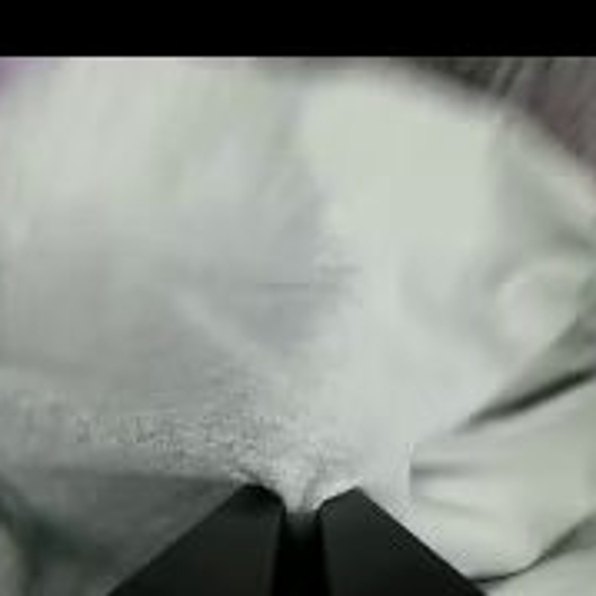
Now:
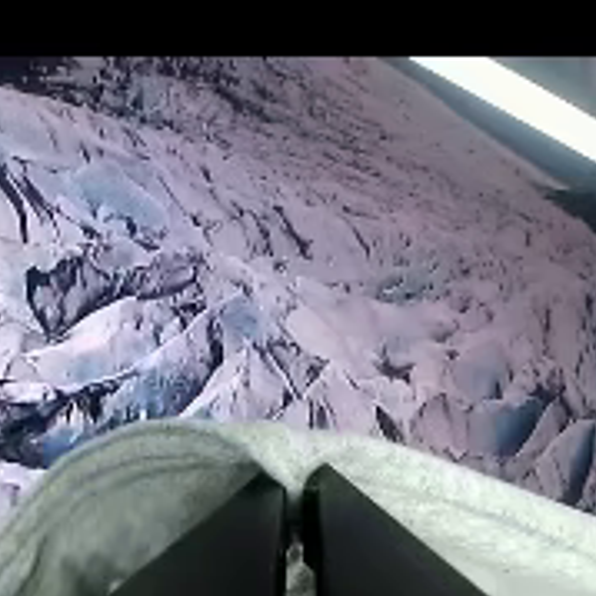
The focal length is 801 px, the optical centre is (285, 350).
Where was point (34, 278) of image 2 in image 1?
out of view
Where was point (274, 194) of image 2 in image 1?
out of view
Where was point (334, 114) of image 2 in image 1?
out of view
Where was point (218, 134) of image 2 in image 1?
out of view
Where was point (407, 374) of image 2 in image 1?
out of view
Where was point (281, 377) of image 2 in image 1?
out of view
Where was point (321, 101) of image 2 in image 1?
out of view
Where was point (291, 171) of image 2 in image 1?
out of view
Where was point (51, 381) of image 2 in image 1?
out of view
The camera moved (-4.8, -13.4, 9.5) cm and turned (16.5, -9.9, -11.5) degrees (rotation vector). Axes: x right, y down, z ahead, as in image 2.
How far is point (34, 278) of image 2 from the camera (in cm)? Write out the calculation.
In image 1: out of view, so can't triangulate
Estimated depth ≈ 28.2 cm
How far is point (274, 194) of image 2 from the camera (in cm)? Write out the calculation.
In image 1: out of view, so can't triangulate
Estimated depth ≈ 34.5 cm
